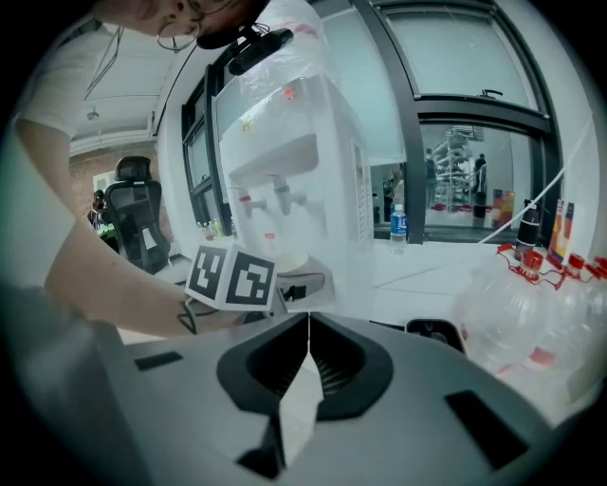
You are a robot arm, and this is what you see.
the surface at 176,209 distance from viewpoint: 156 centimeters
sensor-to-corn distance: no corn visible
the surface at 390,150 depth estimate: 58 centimeters
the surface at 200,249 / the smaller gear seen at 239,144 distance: no smaller gear in this image
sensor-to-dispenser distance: 22 centimeters
